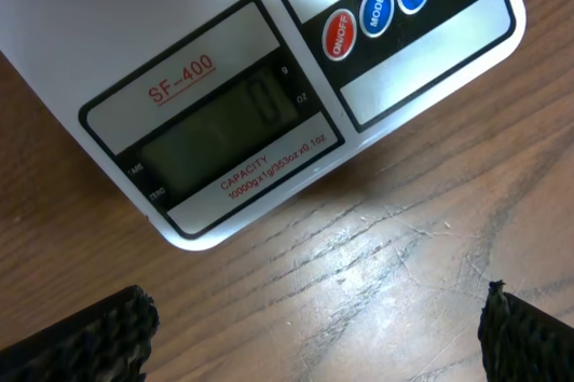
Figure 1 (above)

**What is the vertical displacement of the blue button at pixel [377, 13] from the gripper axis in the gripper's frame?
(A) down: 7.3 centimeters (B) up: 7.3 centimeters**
(B)

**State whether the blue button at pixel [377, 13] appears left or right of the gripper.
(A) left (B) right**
(B)

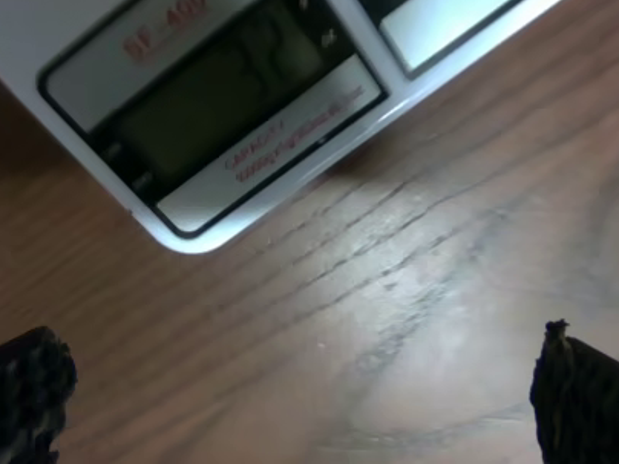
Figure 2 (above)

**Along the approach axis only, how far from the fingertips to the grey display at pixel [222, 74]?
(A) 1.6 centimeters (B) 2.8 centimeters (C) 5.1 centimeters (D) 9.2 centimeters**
(C)

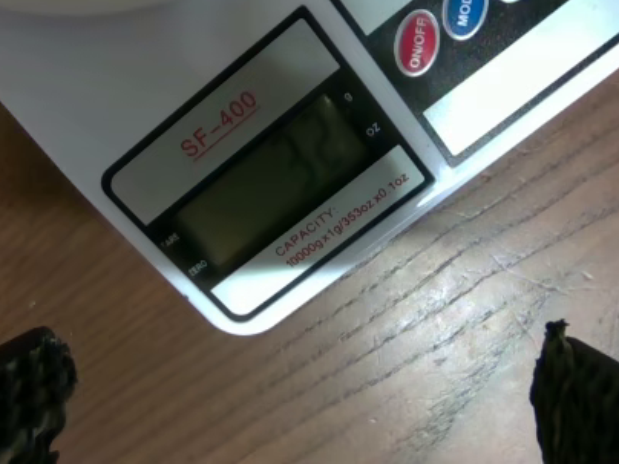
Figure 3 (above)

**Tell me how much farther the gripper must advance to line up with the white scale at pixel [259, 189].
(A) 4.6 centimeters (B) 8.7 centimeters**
(A)

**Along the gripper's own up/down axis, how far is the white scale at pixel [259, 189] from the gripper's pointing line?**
Up: 1.5 centimeters

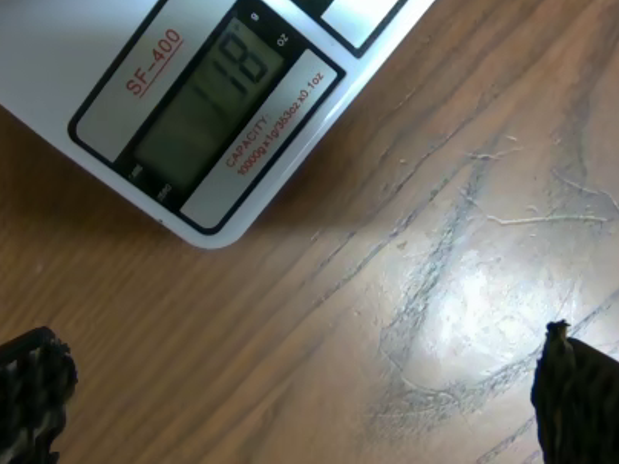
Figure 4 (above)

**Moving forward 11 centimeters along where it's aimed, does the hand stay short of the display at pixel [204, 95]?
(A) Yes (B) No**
(B)

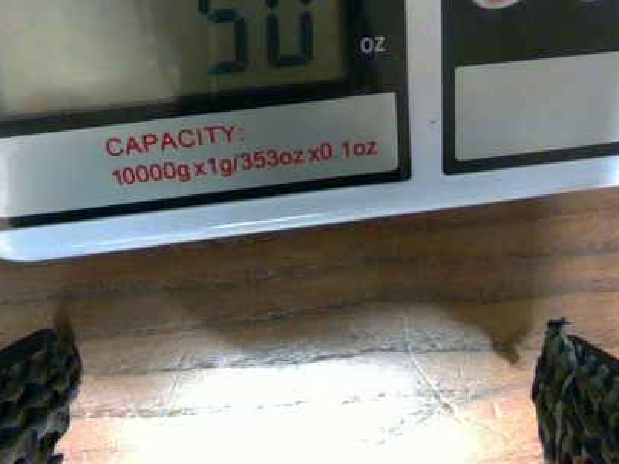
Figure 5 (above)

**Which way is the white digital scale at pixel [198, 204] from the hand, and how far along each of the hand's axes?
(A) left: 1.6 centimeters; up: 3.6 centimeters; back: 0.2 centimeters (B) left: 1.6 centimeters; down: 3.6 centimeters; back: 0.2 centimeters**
(A)

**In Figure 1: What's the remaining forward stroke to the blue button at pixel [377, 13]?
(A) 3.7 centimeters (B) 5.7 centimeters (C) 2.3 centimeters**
(B)

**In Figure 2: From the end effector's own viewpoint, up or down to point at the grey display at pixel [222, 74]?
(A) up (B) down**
(A)

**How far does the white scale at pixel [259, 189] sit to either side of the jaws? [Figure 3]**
Left: 1.2 centimeters

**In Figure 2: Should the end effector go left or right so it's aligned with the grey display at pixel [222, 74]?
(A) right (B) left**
(B)

